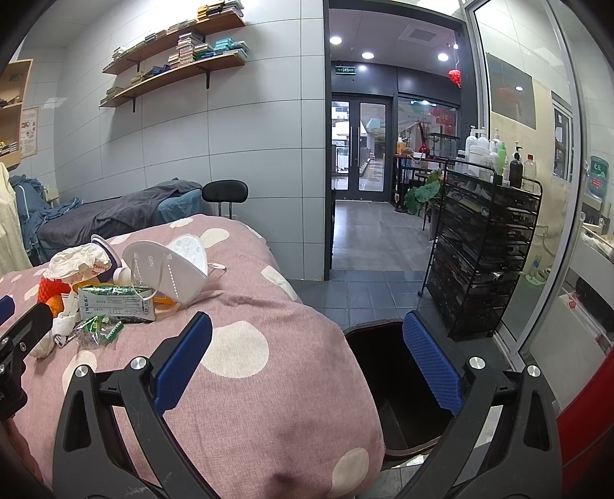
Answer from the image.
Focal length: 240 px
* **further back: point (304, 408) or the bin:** The bin
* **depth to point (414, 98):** 3474 millimetres
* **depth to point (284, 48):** 1026 millimetres
